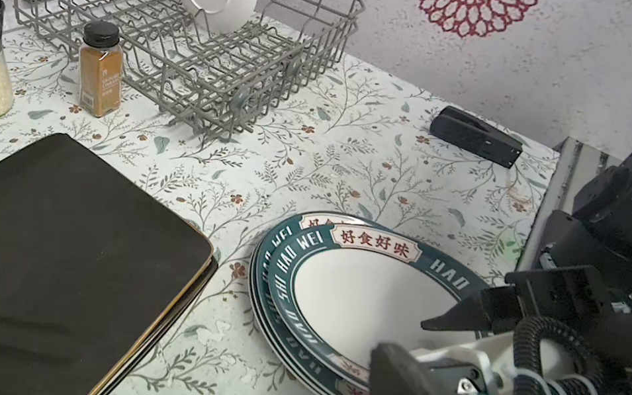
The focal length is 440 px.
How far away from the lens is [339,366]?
375 mm

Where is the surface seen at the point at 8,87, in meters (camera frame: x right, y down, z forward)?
(-0.363, -0.118, 0.447)

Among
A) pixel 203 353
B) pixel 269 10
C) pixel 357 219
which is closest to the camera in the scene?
pixel 203 353

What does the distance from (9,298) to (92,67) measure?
29.1 centimetres

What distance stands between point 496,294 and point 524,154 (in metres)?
0.461

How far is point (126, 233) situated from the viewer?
1.136 feet

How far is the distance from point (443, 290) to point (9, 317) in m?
0.367

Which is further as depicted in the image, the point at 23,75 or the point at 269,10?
the point at 269,10

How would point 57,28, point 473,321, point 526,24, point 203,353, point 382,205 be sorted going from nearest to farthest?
point 473,321 < point 203,353 < point 382,205 < point 57,28 < point 526,24

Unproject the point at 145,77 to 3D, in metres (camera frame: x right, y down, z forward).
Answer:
(-0.243, -0.161, 0.601)

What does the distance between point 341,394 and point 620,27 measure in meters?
0.634

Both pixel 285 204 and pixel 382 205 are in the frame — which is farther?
pixel 382 205

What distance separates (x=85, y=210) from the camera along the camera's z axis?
1.137 ft

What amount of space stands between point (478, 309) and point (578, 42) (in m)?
0.570

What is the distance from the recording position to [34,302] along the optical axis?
281 mm

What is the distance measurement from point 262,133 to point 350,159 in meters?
0.115

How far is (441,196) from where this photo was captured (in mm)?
615

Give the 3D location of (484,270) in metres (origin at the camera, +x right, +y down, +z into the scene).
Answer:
(0.156, 0.063, 0.547)

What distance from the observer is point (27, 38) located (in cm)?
58.0

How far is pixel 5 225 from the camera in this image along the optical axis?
0.306 m

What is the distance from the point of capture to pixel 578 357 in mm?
280

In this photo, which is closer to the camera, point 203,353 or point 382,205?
point 203,353

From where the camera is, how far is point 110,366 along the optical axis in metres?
0.274
